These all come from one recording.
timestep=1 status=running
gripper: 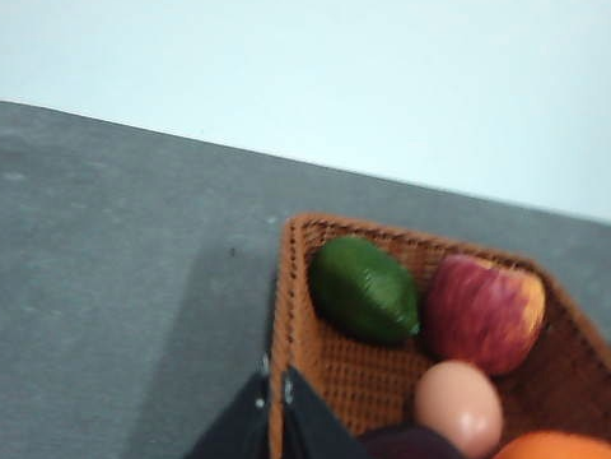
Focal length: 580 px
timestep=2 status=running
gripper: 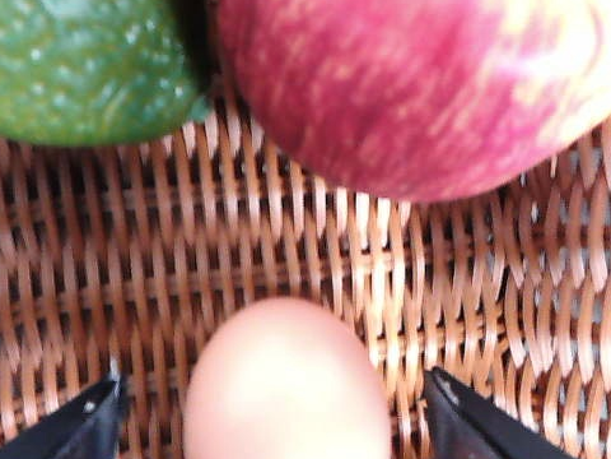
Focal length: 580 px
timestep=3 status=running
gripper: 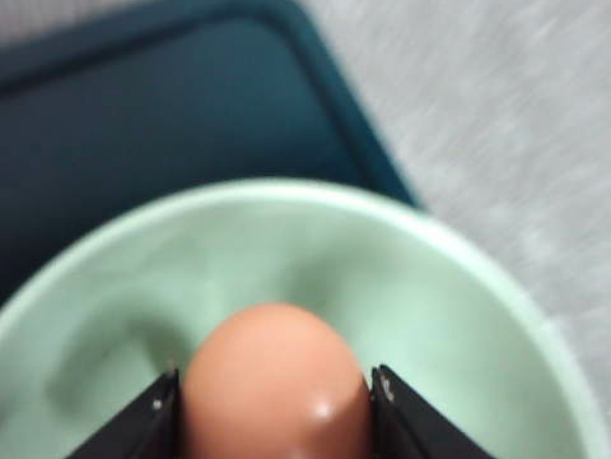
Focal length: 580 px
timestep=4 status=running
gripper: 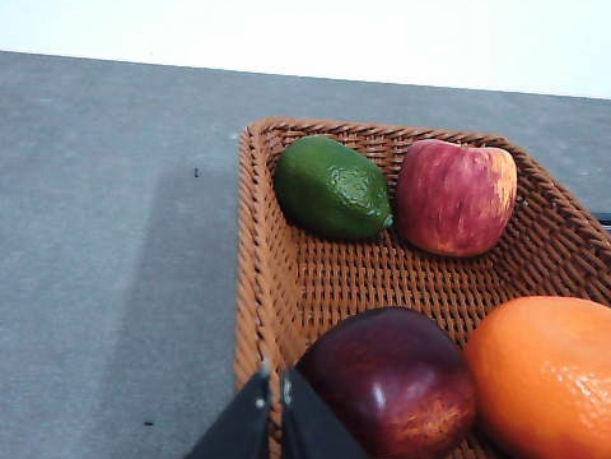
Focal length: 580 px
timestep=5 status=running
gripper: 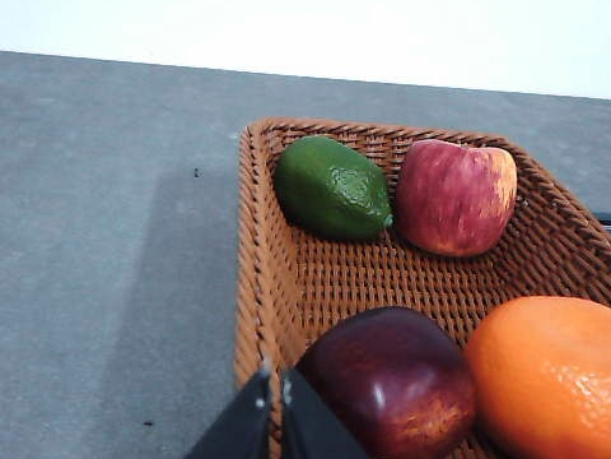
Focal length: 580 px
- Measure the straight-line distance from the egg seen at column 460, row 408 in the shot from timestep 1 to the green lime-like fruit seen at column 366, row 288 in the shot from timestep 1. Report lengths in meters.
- 0.099 meters.
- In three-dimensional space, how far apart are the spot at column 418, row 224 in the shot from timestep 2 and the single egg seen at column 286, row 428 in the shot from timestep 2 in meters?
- 0.061 meters.
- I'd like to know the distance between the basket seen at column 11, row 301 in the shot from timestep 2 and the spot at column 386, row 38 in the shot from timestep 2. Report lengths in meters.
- 0.109 meters.
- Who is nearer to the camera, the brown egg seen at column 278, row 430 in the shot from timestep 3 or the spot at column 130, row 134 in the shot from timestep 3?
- The brown egg seen at column 278, row 430 in the shot from timestep 3.
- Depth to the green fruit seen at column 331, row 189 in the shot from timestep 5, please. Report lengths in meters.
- 0.351 meters.
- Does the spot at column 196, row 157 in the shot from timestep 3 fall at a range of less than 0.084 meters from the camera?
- No.
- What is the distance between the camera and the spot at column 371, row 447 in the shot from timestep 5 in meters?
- 0.196 meters.
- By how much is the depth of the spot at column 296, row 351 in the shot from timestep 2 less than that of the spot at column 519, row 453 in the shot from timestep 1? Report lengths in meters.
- 0.138 meters.
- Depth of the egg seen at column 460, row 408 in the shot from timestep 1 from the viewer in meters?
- 0.290 meters.
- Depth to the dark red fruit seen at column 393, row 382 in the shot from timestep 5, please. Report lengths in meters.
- 0.199 meters.
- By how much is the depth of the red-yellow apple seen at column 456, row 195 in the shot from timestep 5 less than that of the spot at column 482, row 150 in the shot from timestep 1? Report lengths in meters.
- 0.403 meters.
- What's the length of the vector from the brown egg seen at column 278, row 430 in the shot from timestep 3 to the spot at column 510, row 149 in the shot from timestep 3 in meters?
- 0.157 meters.
